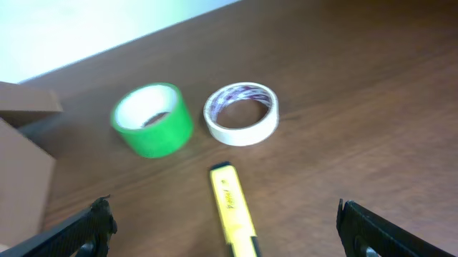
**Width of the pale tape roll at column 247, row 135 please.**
3.4 inches wide.

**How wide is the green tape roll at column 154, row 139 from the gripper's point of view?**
Around 3.2 inches, I'd say.

